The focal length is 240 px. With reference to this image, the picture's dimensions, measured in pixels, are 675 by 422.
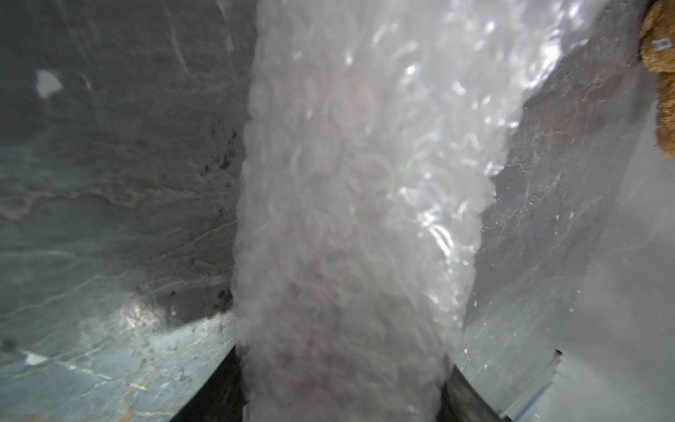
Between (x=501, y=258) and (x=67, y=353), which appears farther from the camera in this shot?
(x=501, y=258)

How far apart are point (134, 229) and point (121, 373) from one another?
0.170 feet

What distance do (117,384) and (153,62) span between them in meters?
0.104

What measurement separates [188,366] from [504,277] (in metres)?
0.254

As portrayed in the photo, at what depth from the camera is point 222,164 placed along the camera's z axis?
0.083 m

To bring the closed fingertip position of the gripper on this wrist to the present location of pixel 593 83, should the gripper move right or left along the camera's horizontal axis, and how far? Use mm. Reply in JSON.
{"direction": "right", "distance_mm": 230}

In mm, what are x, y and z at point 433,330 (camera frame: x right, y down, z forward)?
(28, 35, 69)

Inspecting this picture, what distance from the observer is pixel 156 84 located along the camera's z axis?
69mm

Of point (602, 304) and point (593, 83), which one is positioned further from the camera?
point (602, 304)

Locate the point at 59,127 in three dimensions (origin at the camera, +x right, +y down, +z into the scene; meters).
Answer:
(-0.073, -0.018, 0.062)

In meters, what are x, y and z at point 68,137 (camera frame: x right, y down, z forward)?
(-0.072, -0.016, 0.063)

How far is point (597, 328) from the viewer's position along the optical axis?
1.440ft

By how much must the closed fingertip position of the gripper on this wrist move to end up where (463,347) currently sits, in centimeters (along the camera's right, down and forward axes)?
(12.0, 7.7, 12.6)

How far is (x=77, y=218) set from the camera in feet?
0.224

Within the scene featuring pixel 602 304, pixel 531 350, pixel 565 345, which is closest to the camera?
pixel 531 350

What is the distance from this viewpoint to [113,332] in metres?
0.080

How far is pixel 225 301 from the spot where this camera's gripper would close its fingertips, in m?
0.047

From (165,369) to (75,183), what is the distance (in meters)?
0.071

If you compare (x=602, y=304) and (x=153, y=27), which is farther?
(x=602, y=304)

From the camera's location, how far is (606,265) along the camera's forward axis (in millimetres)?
414

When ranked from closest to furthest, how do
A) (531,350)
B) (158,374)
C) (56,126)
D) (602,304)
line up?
(56,126), (158,374), (531,350), (602,304)

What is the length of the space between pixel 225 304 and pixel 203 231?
32mm

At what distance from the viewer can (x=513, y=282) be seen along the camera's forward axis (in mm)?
239

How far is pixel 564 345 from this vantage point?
0.463 m

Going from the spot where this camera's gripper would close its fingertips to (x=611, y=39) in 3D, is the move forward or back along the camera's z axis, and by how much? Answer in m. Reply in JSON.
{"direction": "forward", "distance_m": 0.109}

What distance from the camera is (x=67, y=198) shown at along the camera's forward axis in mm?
66
